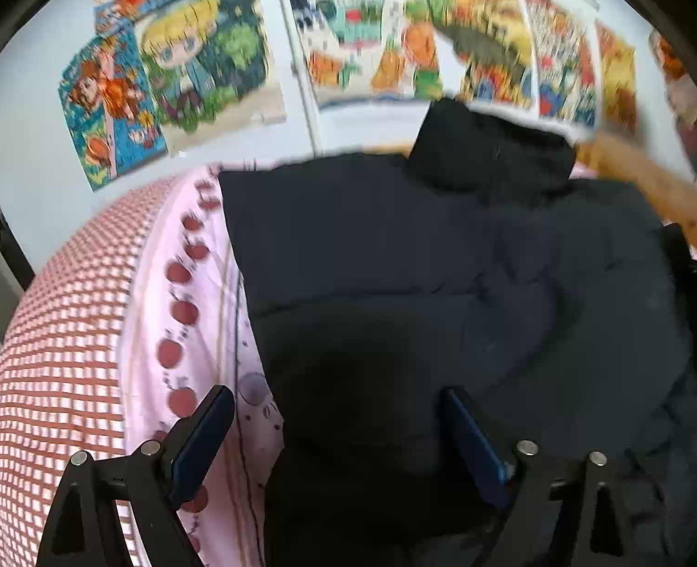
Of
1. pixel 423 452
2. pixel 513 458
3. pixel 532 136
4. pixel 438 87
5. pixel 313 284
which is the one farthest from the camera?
pixel 438 87

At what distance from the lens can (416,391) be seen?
0.12 m

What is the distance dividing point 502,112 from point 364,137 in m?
0.34

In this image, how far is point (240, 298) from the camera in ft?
0.53

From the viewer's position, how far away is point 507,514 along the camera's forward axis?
0.04 meters

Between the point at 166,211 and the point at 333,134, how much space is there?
16.79 inches

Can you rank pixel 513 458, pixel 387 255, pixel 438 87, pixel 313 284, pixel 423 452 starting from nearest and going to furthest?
pixel 513 458, pixel 423 452, pixel 313 284, pixel 387 255, pixel 438 87

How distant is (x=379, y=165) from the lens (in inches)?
9.46

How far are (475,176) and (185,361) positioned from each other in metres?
0.28

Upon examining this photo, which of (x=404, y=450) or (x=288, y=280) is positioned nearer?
(x=404, y=450)

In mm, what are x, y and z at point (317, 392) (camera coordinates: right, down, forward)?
(-14, 48, 120)

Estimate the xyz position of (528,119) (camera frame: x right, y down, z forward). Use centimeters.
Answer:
(43.8, -41.1, 50.7)

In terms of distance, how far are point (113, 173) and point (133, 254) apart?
550 millimetres

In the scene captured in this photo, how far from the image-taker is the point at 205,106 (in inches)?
16.71

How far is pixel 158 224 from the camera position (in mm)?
168

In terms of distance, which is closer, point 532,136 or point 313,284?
point 313,284

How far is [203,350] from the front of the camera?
134 millimetres

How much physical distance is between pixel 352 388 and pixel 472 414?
2.10 inches

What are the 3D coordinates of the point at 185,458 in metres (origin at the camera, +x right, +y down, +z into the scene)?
(-0.050, 0.052, 0.064)

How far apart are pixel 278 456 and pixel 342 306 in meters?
0.08

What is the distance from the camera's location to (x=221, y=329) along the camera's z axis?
145 mm

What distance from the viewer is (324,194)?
196 millimetres
